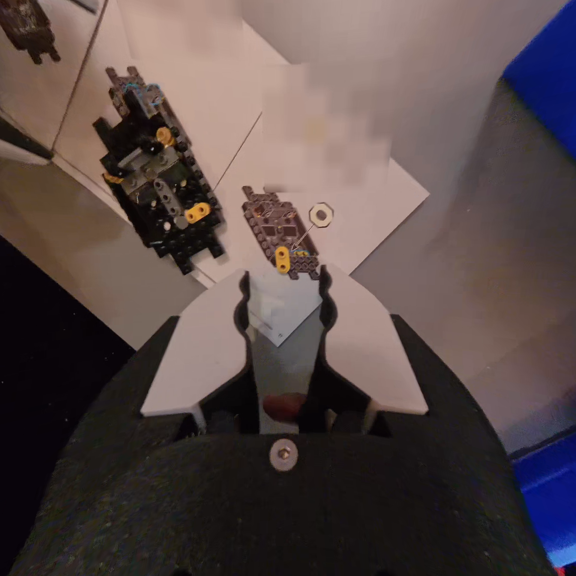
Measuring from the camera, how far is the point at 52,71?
5.46 inches

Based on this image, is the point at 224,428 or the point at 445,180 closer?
the point at 224,428

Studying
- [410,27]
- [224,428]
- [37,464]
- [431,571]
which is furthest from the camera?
[37,464]

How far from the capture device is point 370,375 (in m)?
0.070

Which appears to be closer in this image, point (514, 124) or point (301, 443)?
point (301, 443)

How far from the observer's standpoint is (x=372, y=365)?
0.239 feet

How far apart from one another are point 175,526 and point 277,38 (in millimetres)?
183

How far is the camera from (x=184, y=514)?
0.138 feet

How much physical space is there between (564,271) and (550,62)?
9.9 centimetres

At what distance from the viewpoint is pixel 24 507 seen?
0.180 meters

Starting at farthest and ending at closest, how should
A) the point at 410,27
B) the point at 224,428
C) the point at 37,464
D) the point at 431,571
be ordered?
the point at 37,464 > the point at 410,27 > the point at 224,428 > the point at 431,571

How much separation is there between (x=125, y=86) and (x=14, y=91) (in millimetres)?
77

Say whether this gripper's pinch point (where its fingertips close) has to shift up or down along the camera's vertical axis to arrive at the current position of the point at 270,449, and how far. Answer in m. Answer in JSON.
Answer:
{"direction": "down", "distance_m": 0.044}

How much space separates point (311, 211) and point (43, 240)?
197mm

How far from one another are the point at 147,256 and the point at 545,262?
0.785 ft

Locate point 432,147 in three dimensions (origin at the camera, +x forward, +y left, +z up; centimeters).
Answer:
(12.3, -7.4, 7.2)

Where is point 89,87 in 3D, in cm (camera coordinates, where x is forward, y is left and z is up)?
(13.8, 11.3, 11.5)

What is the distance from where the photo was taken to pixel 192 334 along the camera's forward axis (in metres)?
0.084

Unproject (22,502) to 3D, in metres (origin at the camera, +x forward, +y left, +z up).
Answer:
(0.179, 0.197, -0.159)

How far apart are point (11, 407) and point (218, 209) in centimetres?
22.4

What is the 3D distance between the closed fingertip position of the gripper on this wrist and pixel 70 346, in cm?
21.0

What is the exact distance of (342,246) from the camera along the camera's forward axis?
0.143 meters

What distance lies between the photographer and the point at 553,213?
0.123 metres

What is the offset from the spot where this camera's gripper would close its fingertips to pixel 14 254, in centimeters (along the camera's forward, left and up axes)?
(4.7, 21.4, 1.6)

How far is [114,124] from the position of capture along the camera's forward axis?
142 millimetres

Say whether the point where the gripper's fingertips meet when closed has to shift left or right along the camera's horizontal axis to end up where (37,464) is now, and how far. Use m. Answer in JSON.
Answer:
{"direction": "left", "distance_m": 0.197}

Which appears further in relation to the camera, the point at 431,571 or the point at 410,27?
the point at 410,27
